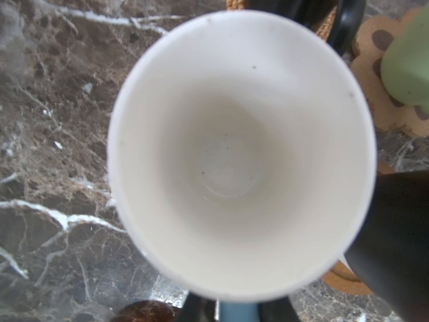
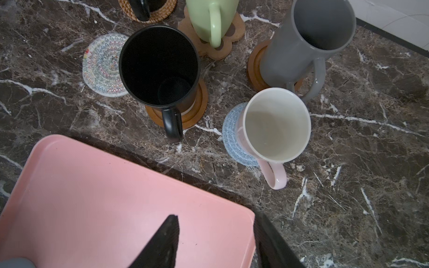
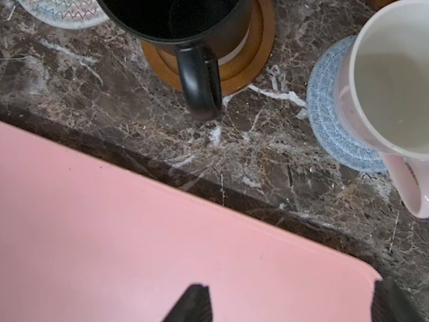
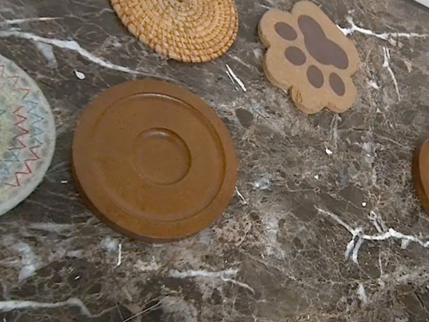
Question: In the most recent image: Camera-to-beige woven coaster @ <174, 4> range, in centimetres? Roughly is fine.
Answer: Approximately 37 cm

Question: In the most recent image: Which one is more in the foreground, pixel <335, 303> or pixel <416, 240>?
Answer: Pixel <335, 303>

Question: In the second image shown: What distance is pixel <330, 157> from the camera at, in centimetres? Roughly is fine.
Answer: Approximately 29 cm

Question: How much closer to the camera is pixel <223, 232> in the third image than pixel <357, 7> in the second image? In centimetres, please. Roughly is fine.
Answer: 5 cm

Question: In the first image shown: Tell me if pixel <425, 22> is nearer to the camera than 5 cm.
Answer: No

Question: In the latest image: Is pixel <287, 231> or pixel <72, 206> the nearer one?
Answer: Pixel <72, 206>

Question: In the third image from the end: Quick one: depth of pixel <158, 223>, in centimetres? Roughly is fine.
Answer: Approximately 26 cm

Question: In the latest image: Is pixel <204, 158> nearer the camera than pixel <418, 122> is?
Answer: Yes

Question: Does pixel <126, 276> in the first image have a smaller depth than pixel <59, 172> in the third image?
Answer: Yes

